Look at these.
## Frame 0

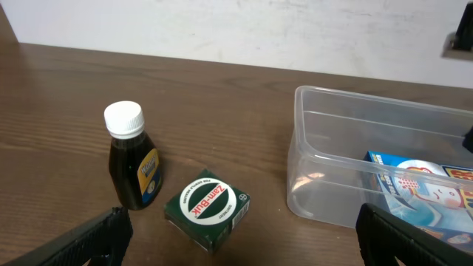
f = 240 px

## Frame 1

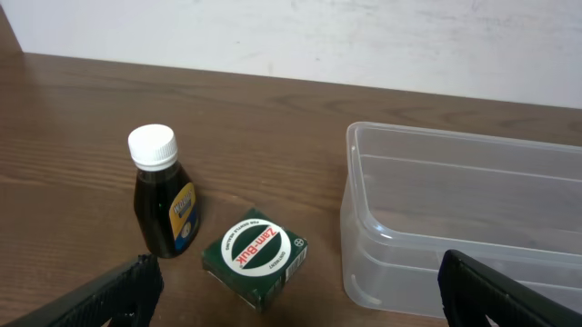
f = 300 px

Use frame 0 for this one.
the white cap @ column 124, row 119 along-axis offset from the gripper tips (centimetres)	11.2
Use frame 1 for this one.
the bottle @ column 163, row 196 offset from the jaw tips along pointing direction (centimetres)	11.1
